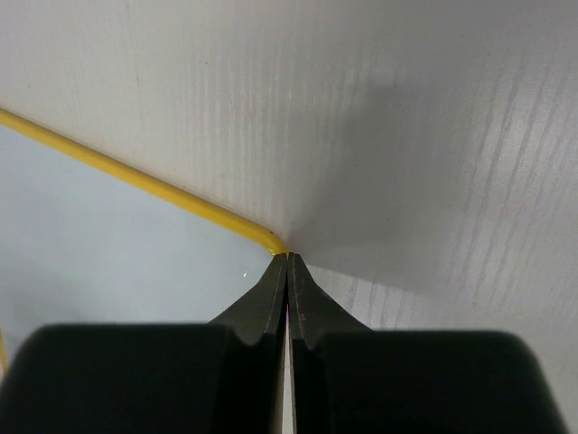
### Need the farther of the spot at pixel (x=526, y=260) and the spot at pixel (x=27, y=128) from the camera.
spot at pixel (x=27, y=128)

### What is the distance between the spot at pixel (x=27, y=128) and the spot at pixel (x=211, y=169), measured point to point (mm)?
107

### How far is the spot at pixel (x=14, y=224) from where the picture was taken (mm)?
214

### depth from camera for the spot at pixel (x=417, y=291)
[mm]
141

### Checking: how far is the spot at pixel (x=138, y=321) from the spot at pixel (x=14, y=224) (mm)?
98

